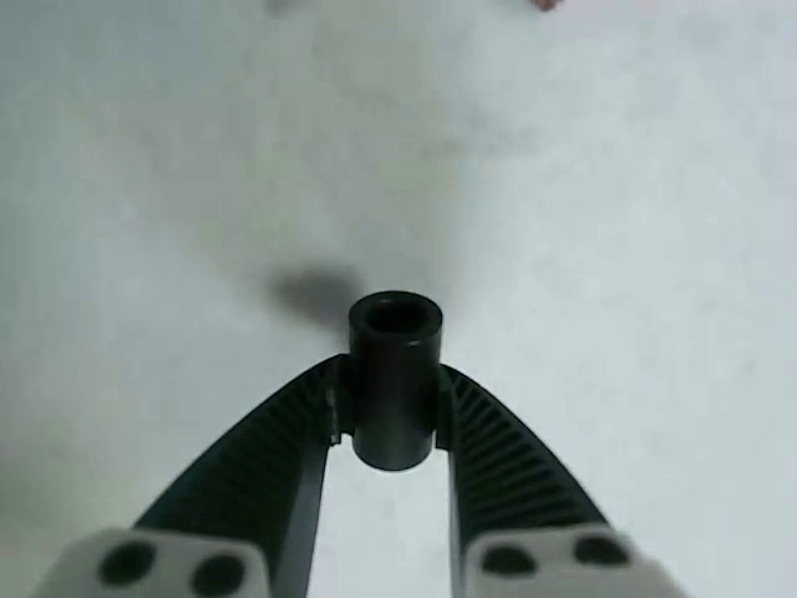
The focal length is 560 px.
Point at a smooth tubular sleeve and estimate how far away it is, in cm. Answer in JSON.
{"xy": [396, 363], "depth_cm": 11.5}
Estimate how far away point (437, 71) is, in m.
0.113
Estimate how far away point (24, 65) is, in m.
0.111
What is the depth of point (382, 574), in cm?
16.9
